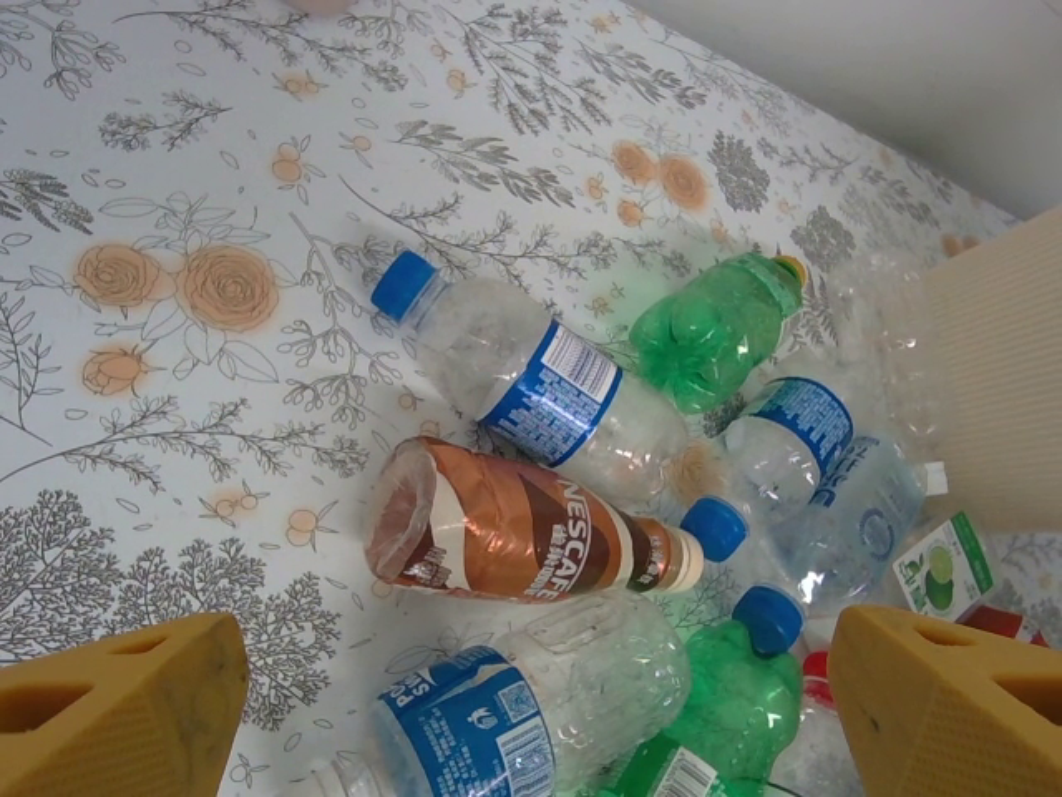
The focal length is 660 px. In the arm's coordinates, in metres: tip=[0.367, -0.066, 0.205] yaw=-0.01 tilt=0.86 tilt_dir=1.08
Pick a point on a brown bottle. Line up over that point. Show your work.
Brown bottle: at (531, 538)
Where the gripper would land: (303, 614)
Offset right in the image ~ 0.073 m
Offset up in the image ~ 0.028 m
Image right, in the arm's axes = (cos(yaw), sin(yaw)) = (cos(-0.01), sin(-0.01)) = (1.000, -0.010)
Image up, in the arm's axes = (-sin(yaw), cos(yaw)) = (0.010, 1.000)
Move = offset right * image right + offset up * image up = 0.073 * (1.000, -0.010) + 0.028 * (0.010, 1.000) = (0.073, 0.027) m
Goal = tip + move = (0.367, -0.066) + (0.073, 0.027) = (0.440, -0.039) m
Length of the move = sqrt(0.073**2 + 0.027**2) = 0.078 m
Lined up already (within 0.02 m)? 0.078 >= 0.02, so no
